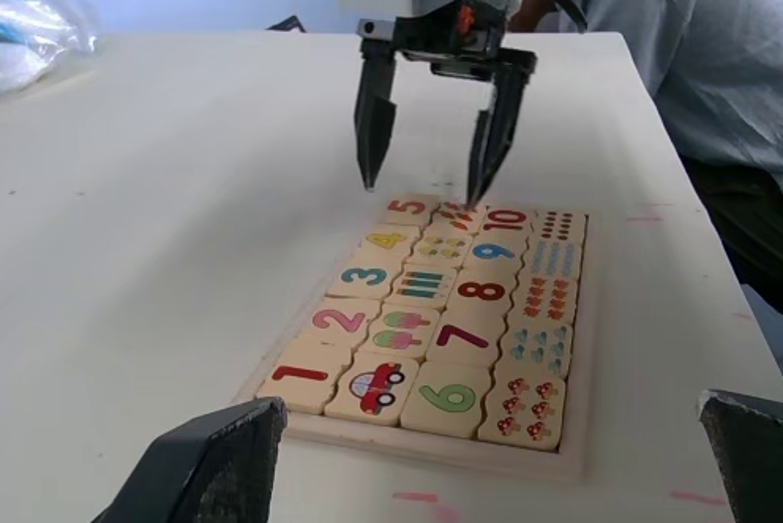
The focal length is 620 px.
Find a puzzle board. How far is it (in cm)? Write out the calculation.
Location: (441, 346)
Edge pixels: (300, 313), (593, 349)
Span in pixels = √((593 - 300)² + (349 - 313)²) = 295 px
True span ≈ 12.7 cm
Distance = focal length · true span / span in pixels = 620 · 12.7 / 295 = 26.7 cm
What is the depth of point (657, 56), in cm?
85.6
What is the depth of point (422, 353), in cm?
24.9
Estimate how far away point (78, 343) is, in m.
0.263
